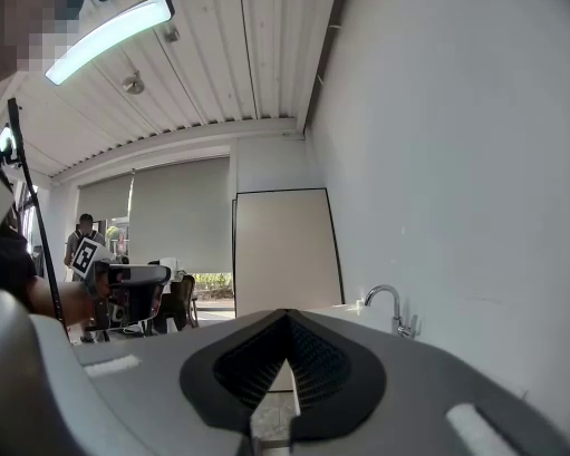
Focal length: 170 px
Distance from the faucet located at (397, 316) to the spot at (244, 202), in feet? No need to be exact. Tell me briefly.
About 5 feet apart.

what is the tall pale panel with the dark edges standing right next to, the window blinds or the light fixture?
The tall panel stands just right of the window blinds.

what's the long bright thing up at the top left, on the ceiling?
a lit ceiling light

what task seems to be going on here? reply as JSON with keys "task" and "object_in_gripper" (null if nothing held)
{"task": "unclear, gripper is over a grey surface with nothing being handled", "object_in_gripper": null}

